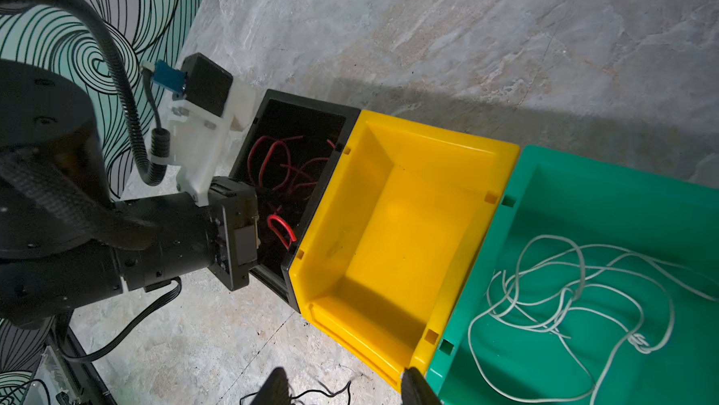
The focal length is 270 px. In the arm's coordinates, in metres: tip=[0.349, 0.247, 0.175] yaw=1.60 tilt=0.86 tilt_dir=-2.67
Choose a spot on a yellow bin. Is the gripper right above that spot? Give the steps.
Yellow bin: pixel (426, 206)
Spot straight below the gripper: (425, 340)
Error right in the image ≈ 0.012 m
Error up in the image ≈ 0.113 m
Image right, in the arm's axes = (cos(yaw), sin(yaw)) = (cos(1.60), sin(1.60)) = (-0.029, 1.000)
Image up, in the arm's axes = (-sin(yaw), cos(yaw)) = (-1.000, -0.029)
Move = error right · image right + error up · image up = 0.012 · (-0.029, 1.000) + 0.113 · (-1.000, -0.029) = (-0.113, 0.009) m
Goal = tip + move = (0.349, 0.247) + (-0.113, 0.009) = (0.236, 0.256) m
Length of the move = √((-0.113)² + 0.009²) = 0.113 m
Lined up (within 0.02 m)? 0.113 ≥ 0.02, so no
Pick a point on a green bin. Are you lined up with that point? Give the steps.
Green bin: pixel (615, 188)
Spot straight below the gripper: (425, 340)
Error right in the image ≈ 0.117 m
Error up in the image ≈ 0.079 m
Image right, in the arm's axes = (cos(yaw), sin(yaw)) = (cos(1.60), sin(1.60)) = (-0.029, 1.000)
Image up, in the arm's axes = (-sin(yaw), cos(yaw)) = (-1.000, -0.029)
Move = error right · image right + error up · image up = 0.117 · (-0.029, 1.000) + 0.079 · (-1.000, -0.029) = (-0.082, 0.115) m
Goal = tip + move = (0.349, 0.247) + (-0.082, 0.115) = (0.267, 0.362) m
Length of the move = √((-0.082)² + 0.115²) = 0.141 m
Lined up (within 0.02 m)? 0.141 ≥ 0.02, so no
